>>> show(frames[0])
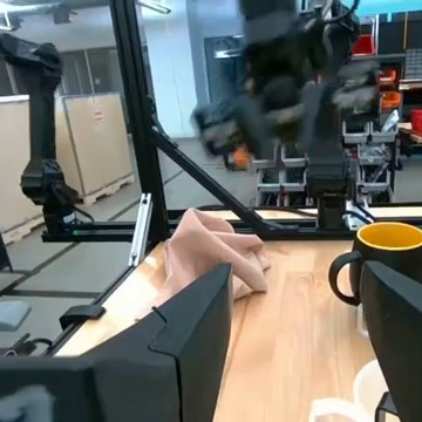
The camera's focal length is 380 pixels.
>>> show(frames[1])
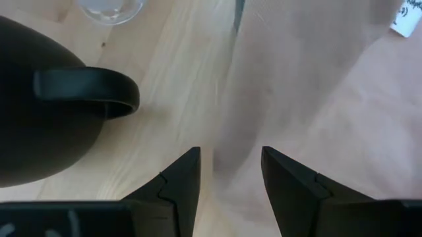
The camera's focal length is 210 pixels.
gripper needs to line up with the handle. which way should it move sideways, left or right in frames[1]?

Left.

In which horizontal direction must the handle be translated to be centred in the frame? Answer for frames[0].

Left.

